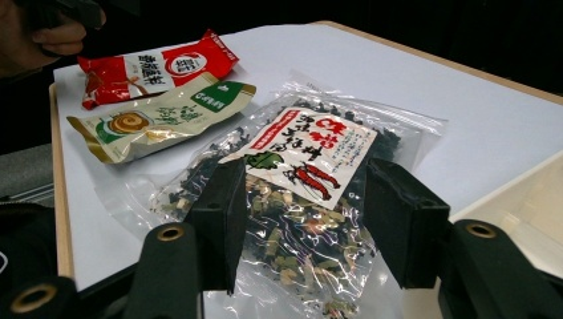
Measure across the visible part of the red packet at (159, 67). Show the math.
Physical size ≈ 20.2 cm
Endpoints: (87, 83), (230, 52)
Size in the image = √((230 - 87)² + (83 - 52)²) = 146 px
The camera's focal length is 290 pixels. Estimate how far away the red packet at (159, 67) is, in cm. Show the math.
Distance from the camera = focal length × physical size / size in the image = 290 × 20.2 / 146 = 40.1 cm
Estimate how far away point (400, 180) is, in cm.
8.4
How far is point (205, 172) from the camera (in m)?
0.23
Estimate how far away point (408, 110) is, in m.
0.33
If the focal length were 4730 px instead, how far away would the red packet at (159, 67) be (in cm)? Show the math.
Distance from the camera = focal length × physical size / size in the image = 4730 × 20.2 / 146 = 654.4 cm
